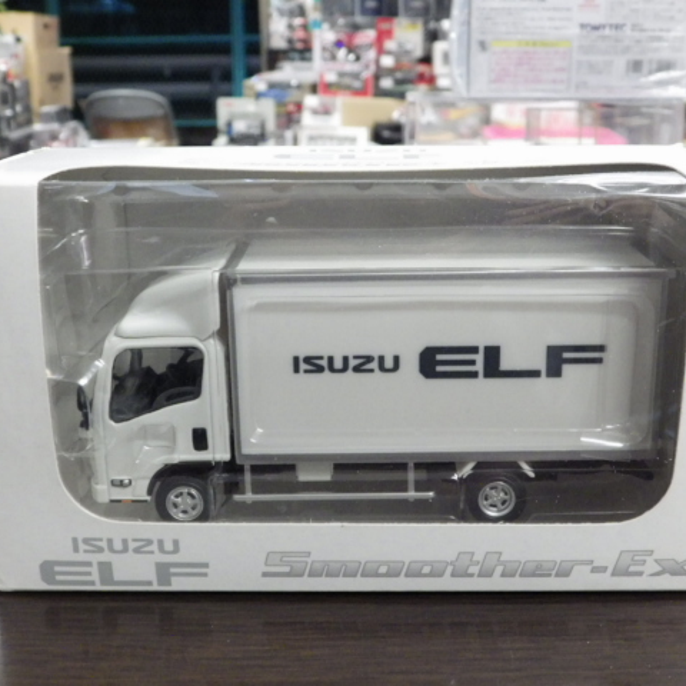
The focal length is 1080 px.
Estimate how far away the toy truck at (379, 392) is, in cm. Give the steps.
Opposite edges: (94, 385), (656, 363)
True size ~ 16.5 cm
Size in pixels = sqrt((656 - 94)**2 + (385 - 363)**2) = 562 px
Distance from the camera = focal length * true size / size in pixels = 1080 * 16.5 / 562 = 31.7 cm
